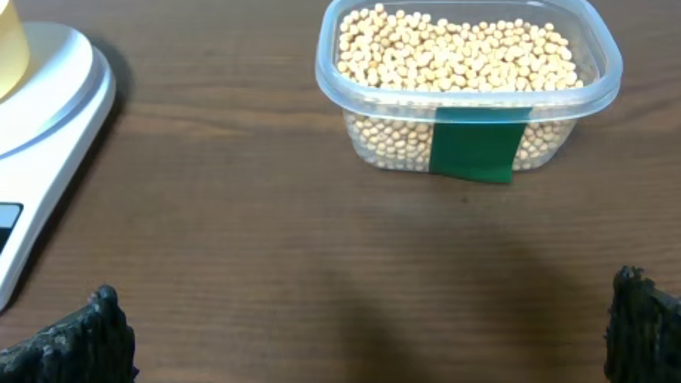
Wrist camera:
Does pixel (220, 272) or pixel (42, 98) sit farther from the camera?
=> pixel (42, 98)
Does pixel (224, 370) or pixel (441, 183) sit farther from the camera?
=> pixel (441, 183)
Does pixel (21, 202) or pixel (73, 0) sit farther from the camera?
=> pixel (73, 0)
